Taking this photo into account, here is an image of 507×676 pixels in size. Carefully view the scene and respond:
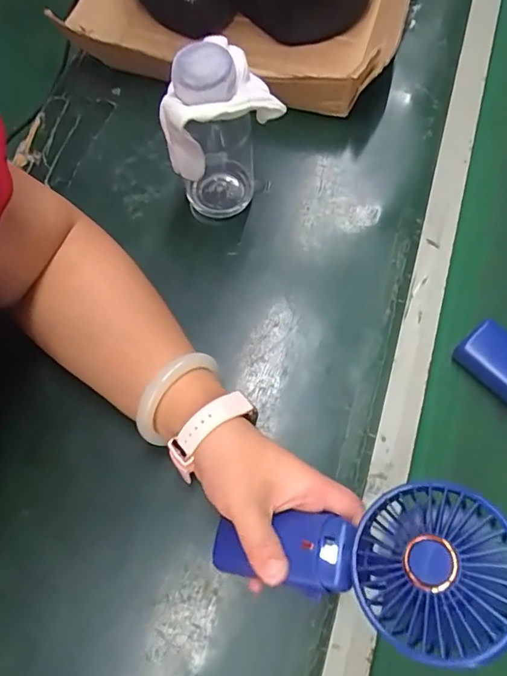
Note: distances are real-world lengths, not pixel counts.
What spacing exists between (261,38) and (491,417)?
43.9 cm

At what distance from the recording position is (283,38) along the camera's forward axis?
52.5 cm

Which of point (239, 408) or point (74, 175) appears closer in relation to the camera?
point (239, 408)

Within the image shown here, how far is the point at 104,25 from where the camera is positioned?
0.492m

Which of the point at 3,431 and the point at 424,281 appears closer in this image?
the point at 3,431

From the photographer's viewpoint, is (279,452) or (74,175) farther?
(74,175)

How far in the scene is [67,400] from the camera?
380 mm

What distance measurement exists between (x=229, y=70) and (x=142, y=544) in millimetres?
341

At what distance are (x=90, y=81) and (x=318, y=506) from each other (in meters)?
0.471

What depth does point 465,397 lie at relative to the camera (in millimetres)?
424

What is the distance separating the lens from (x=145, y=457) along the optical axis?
0.381 meters

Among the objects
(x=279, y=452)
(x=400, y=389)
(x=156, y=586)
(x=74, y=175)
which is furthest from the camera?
(x=74, y=175)

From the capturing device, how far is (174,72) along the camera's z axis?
31.9 centimetres

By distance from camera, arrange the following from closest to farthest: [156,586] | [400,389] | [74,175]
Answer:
[156,586]
[400,389]
[74,175]

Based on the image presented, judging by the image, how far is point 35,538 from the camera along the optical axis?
1.179 ft

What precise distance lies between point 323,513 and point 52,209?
0.917 feet

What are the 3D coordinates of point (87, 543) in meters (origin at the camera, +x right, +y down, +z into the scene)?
(-0.124, 0.153, 0.361)

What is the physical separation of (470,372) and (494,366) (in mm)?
22

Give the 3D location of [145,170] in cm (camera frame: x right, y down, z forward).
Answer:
(-10.7, -16.5, 47.7)

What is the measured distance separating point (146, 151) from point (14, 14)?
5.283 ft

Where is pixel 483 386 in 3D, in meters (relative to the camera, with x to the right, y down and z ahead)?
(0.192, 0.041, 0.403)

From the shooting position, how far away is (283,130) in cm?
49.4

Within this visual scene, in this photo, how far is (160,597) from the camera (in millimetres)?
349
